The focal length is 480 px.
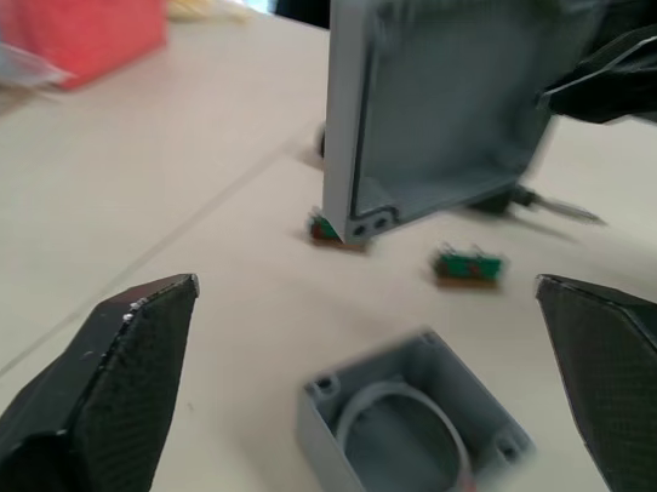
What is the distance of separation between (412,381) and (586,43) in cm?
16.4

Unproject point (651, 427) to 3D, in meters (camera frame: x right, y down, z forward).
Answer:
(0.045, 0.025, 0.065)

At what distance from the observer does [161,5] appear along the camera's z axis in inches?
21.00

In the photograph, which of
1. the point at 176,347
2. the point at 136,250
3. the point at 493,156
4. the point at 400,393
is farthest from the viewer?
the point at 136,250

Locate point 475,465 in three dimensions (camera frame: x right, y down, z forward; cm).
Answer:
(6.5, 9.7, 20.8)

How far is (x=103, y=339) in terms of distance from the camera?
66 mm

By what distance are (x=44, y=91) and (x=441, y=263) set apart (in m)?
0.43

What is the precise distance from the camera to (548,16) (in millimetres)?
138

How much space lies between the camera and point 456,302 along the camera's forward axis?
0.31 meters

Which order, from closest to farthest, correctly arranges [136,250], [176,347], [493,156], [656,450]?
1. [656,450]
2. [176,347]
3. [493,156]
4. [136,250]

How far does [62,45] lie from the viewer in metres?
0.43

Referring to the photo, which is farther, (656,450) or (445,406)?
(445,406)

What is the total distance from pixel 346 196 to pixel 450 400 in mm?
126

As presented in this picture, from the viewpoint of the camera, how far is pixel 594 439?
0.08m

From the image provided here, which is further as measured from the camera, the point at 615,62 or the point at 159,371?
the point at 615,62

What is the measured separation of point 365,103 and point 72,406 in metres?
0.10

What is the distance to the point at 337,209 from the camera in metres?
0.15

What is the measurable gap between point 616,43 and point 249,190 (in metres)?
0.29

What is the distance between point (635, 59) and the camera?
0.14 m

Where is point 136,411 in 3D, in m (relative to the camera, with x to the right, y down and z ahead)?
(-0.028, 0.024, 0.068)

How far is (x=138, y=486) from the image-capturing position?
68 millimetres

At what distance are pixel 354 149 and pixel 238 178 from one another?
0.28 m

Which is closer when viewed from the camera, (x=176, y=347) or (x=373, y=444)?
(x=176, y=347)
